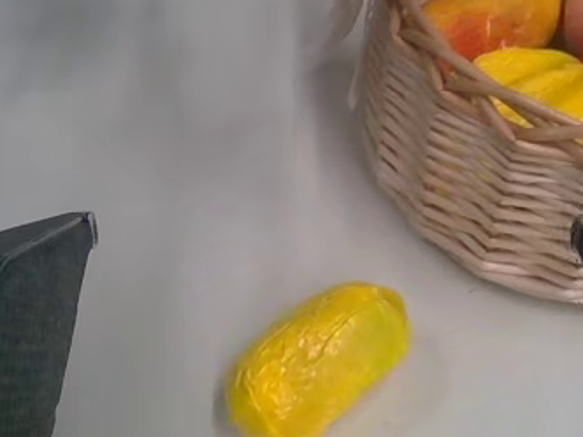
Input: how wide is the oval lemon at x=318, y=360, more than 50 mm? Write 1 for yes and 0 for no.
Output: 0
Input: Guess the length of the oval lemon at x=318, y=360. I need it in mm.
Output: I'd guess 75 mm.
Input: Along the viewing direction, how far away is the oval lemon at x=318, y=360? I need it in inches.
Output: I'd say 9 in.
